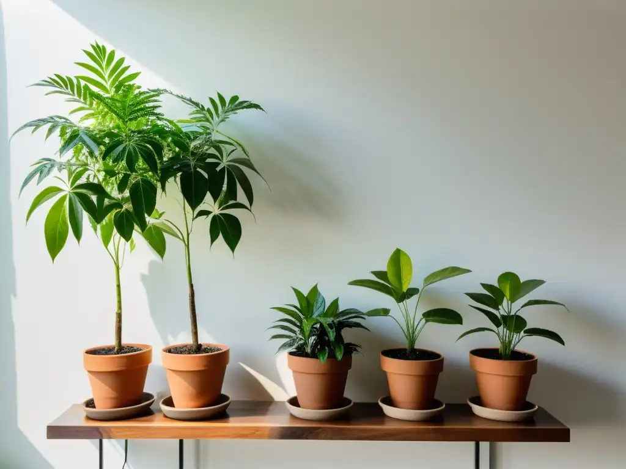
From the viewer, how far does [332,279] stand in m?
1.49

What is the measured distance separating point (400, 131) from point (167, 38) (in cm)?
74

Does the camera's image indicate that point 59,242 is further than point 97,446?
No

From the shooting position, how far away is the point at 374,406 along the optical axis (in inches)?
55.7

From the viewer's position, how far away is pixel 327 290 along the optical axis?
4.89 ft

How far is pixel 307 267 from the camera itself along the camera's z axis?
4.89 feet

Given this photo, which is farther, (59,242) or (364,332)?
(364,332)

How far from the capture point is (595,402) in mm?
1473

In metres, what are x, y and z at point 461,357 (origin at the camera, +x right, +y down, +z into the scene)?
(0.43, 0.36, 1.48)

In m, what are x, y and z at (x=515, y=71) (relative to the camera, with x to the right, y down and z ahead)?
(0.59, -0.47, 1.48)

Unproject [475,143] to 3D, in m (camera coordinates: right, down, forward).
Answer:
(0.48, -0.27, 1.49)

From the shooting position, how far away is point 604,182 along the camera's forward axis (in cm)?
148

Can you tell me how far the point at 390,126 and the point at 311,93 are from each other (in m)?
0.25

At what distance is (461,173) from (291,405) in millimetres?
808

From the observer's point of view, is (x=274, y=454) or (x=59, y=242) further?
(x=274, y=454)

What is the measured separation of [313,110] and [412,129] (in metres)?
0.30

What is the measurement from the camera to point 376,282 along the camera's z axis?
1.33m

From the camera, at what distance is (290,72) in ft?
4.91

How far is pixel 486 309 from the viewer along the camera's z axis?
4.86 ft

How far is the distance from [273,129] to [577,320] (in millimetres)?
1042

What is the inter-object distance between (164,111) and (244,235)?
43cm
